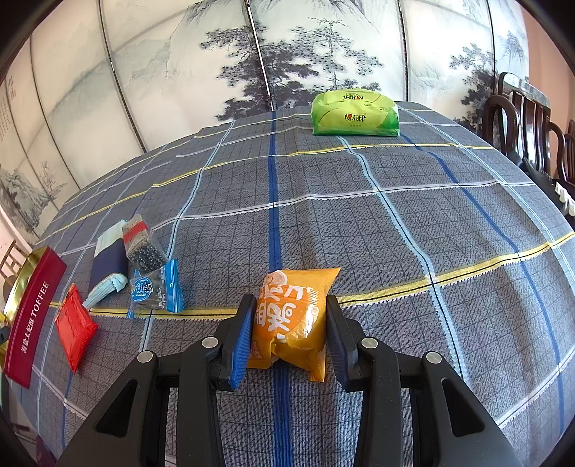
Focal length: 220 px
the green tissue pack @ [353, 115] ↔ the orange snack packet @ [292, 313] distance ... 29.7cm.
measured distance the small blue packet @ [156, 289] to the point at [385, 339] ... 15.8cm.
the point at [308, 177] to the point at [464, 269] straight line ... 17.6cm.
the green tissue pack @ [353, 115] depth ... 27.5cm.
point-to-point distance the point at [332, 222]–the point at [101, 259] ... 25.0cm.
nearest to cam (the orange snack packet @ [292, 313]|the small blue packet @ [156, 289]) ... The orange snack packet.
